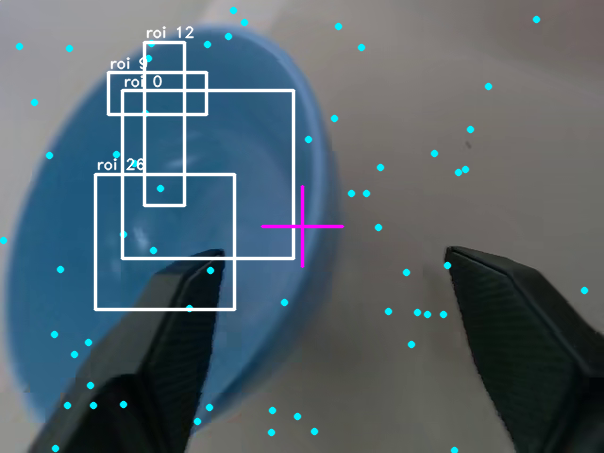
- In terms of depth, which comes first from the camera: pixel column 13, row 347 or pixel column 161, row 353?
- pixel column 161, row 353
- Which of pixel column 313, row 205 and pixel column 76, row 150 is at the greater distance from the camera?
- pixel column 76, row 150
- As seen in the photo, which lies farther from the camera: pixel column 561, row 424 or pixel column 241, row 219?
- pixel column 241, row 219
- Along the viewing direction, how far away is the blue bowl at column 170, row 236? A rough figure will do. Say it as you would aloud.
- sixteen centimetres
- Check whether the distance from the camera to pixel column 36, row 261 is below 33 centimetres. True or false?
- true
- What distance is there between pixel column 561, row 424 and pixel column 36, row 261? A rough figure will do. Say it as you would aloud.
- eighteen centimetres
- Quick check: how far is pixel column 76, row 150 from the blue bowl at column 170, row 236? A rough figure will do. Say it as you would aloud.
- five centimetres
